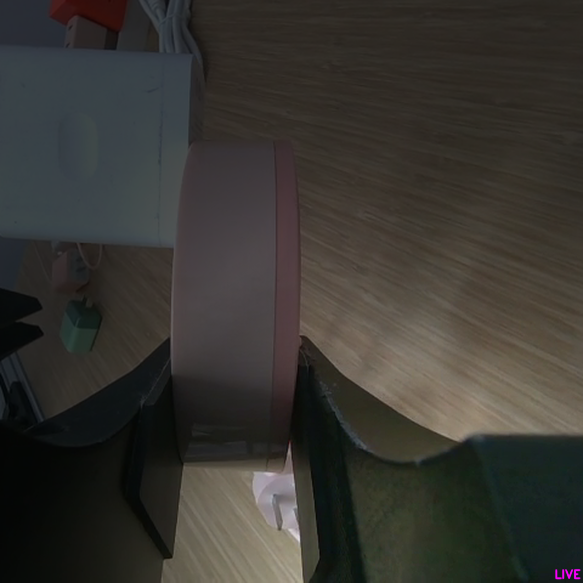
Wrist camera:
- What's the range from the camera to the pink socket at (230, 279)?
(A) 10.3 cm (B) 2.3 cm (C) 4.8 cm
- A
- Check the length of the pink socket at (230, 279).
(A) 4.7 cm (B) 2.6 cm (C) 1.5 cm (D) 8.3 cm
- D
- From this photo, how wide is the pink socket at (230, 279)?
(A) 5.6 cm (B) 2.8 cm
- B
